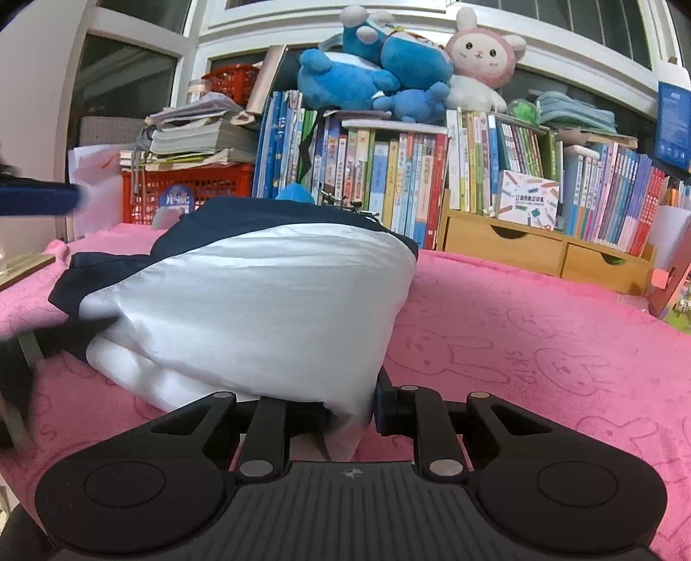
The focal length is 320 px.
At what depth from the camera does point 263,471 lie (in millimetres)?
55

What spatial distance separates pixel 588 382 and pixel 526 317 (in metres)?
0.135

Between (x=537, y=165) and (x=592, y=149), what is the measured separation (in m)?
0.133

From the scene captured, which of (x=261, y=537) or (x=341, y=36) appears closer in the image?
(x=261, y=537)

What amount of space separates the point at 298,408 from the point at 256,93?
0.616 metres

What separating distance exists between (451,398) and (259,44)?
924 millimetres

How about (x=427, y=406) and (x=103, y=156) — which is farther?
(x=103, y=156)

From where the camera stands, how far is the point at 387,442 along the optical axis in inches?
6.12

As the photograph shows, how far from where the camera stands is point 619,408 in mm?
182

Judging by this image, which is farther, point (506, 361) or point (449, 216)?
point (449, 216)

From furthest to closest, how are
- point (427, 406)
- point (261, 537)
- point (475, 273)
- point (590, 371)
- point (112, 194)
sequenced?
1. point (112, 194)
2. point (475, 273)
3. point (590, 371)
4. point (427, 406)
5. point (261, 537)

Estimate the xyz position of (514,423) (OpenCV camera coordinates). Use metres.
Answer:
(0.043, 0.034, 0.075)

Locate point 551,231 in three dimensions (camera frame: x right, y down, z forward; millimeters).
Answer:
(365, -119, 513)

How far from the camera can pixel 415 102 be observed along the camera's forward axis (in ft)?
1.721

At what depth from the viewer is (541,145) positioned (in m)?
0.529

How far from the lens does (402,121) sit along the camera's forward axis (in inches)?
21.47

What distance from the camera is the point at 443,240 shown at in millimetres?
566

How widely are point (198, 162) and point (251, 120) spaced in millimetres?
133

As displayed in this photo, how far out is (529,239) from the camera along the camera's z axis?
52.4cm

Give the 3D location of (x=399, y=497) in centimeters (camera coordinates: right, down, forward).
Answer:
(0.8, 3.6, 4.9)

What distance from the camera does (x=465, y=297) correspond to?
384 mm

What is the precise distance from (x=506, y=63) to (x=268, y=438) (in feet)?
2.493

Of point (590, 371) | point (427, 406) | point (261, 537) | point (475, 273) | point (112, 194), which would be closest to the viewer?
point (261, 537)
